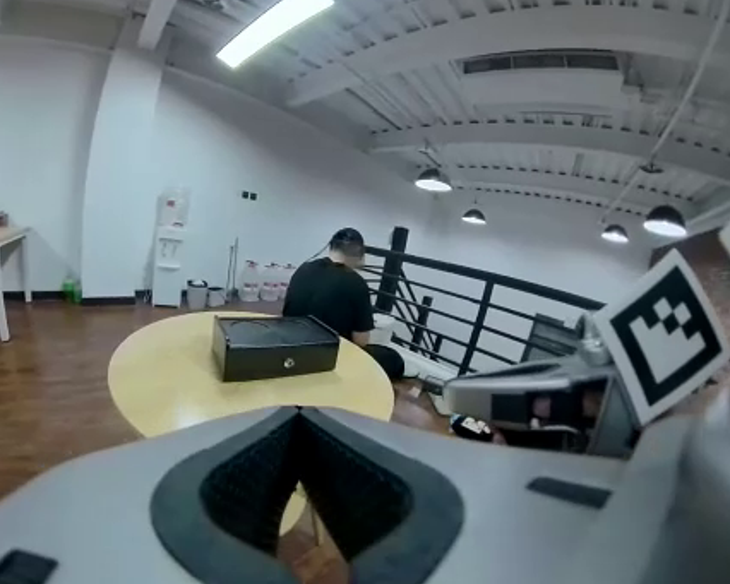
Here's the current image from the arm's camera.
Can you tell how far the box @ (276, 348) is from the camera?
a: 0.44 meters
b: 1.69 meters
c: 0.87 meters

a

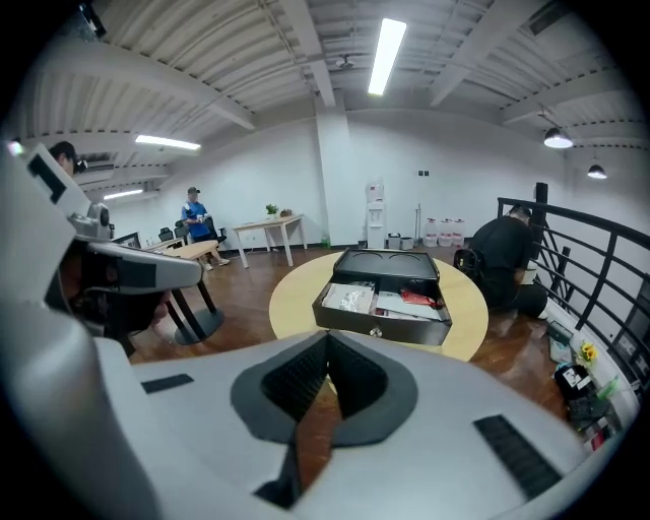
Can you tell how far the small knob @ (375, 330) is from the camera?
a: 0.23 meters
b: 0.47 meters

a

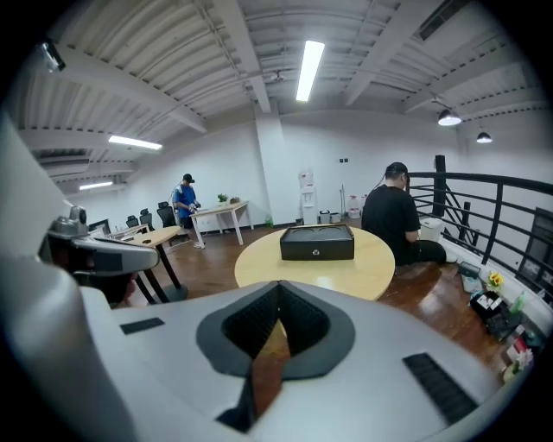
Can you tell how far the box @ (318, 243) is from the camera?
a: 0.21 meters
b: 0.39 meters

b

